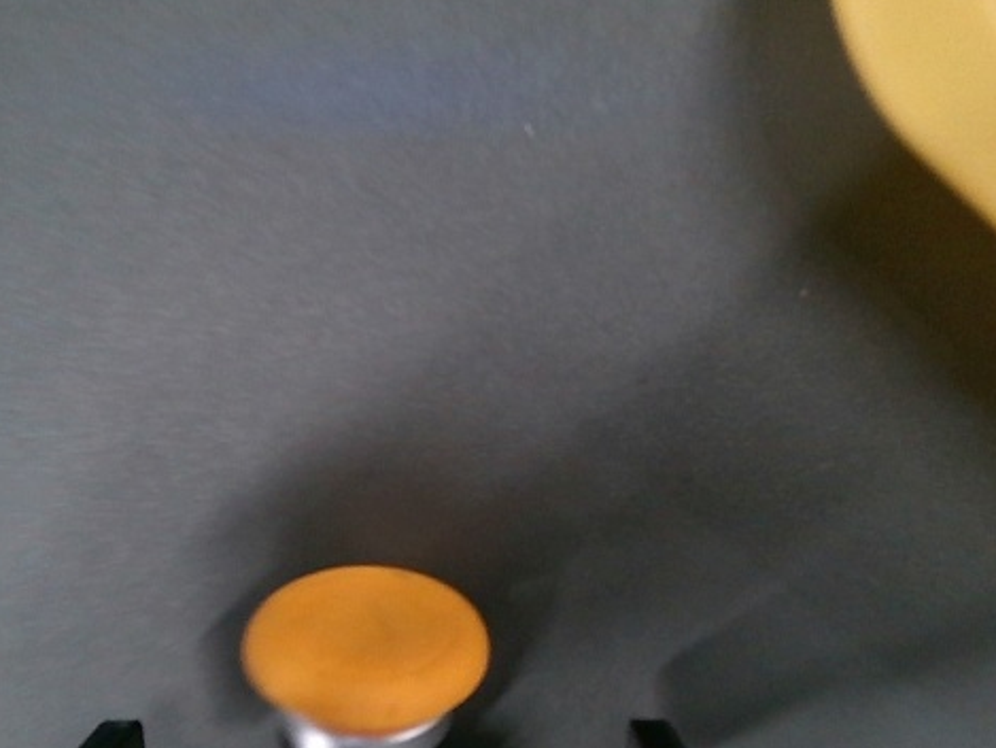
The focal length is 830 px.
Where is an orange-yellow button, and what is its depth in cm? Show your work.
Position in the image: (359, 649)
Edges: (243, 650), (487, 650)
Span in the image = 487 - 243 = 244 px
Real span: about 3.9 cm
Depth = focal length * real span / span in the image = 830 * 3.9 / 244 = 13.3 cm
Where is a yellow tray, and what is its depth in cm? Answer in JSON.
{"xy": [973, 41], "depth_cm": 8.7}
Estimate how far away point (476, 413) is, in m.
0.14
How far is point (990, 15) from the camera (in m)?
0.09
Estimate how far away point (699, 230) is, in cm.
12.5
